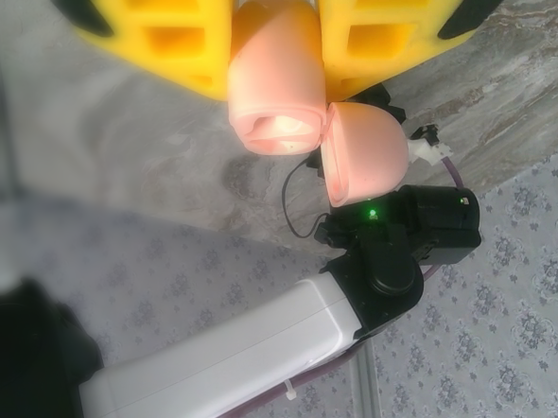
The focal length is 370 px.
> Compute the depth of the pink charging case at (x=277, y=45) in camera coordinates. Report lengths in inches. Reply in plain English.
The pink charging case at (x=277, y=45) has a depth from the camera of 2.7 inches.
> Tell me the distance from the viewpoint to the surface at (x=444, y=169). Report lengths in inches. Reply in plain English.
The scene depth at the surface at (x=444, y=169) is 22.6 inches.
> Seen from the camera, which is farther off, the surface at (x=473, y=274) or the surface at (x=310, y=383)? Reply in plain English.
Comparing the surface at (x=310, y=383) and the surface at (x=473, y=274), the more distant object is the surface at (x=310, y=383).
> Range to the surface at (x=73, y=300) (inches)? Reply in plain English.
Along the camera's viewing axis, the surface at (x=73, y=300) is 25.4 inches out.
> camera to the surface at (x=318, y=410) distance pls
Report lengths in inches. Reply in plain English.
Looking through the camera, the surface at (x=318, y=410) is about 29.7 inches away.
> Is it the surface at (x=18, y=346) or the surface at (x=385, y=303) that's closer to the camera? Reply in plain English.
Of the surface at (x=18, y=346) and the surface at (x=385, y=303), the camera is closer to the surface at (x=18, y=346).
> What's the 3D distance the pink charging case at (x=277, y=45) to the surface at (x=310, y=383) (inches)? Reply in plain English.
The real-world distance between the pink charging case at (x=277, y=45) and the surface at (x=310, y=383) is approximately 32.0 inches.
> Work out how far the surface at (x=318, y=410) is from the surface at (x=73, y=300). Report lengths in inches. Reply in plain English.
From the surface at (x=318, y=410) to the surface at (x=73, y=300) it is 20.5 inches.
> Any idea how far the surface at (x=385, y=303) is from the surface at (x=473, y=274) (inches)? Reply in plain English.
A straight line from the surface at (x=385, y=303) to the surface at (x=473, y=274) would be 19.0 inches long.
